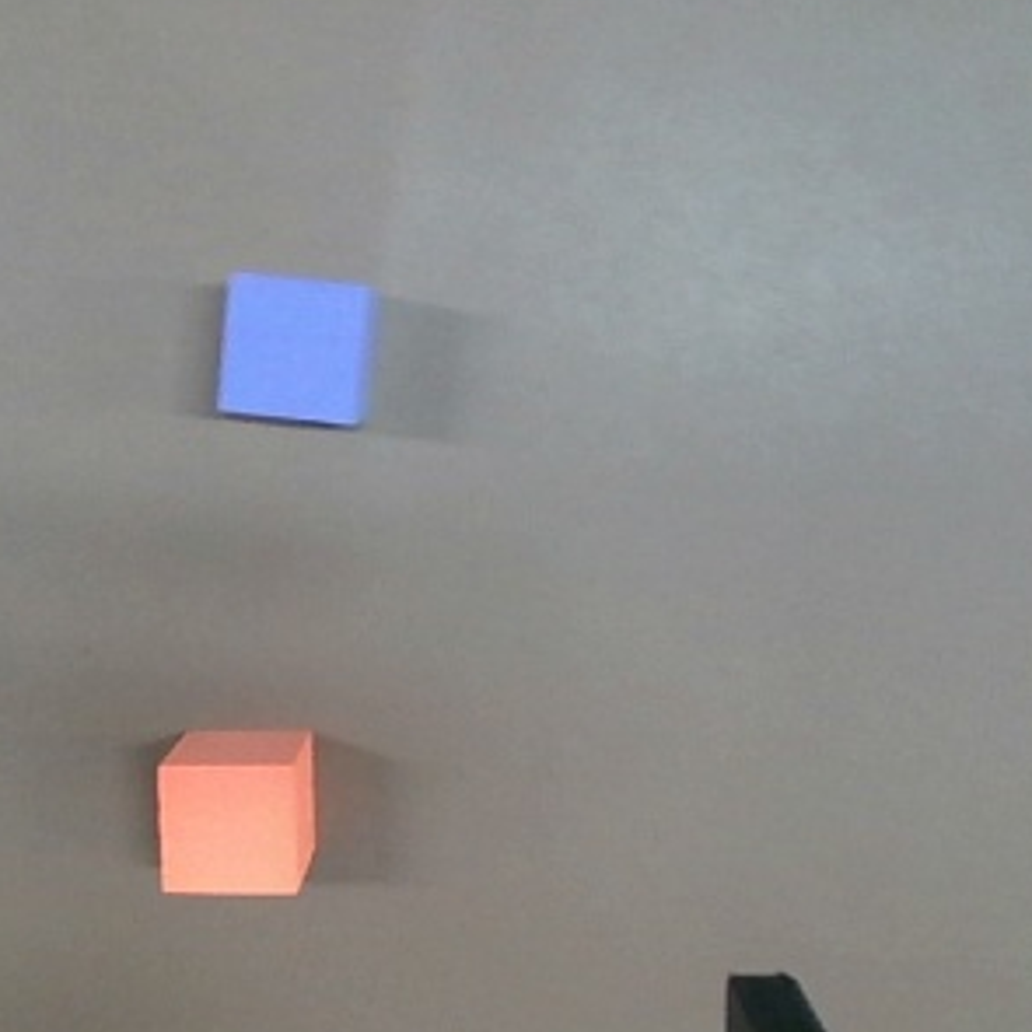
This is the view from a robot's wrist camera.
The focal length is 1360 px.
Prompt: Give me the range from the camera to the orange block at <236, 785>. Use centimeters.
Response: Somewhere near 60.4 centimeters.

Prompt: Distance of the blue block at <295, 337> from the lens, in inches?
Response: Maybe 22.7 inches.

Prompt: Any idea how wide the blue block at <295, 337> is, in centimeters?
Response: 6.3 centimeters, roughly.

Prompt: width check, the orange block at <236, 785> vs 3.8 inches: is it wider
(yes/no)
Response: no

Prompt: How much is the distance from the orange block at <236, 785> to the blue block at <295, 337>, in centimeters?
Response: Approximately 20.0 centimeters.

